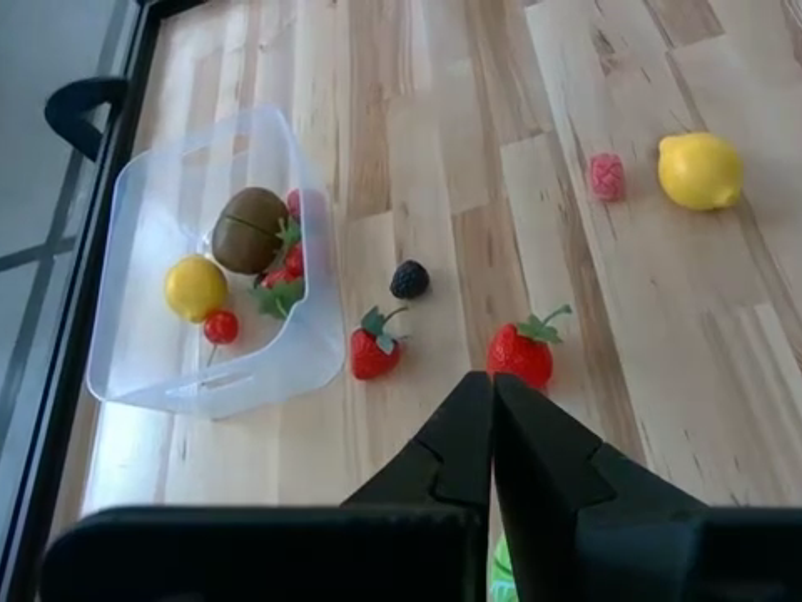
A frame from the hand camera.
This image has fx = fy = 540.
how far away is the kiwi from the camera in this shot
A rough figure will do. 383 mm
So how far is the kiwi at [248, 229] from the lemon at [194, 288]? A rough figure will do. 56 mm
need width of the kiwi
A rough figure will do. 49 mm
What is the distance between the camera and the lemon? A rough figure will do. 382 mm
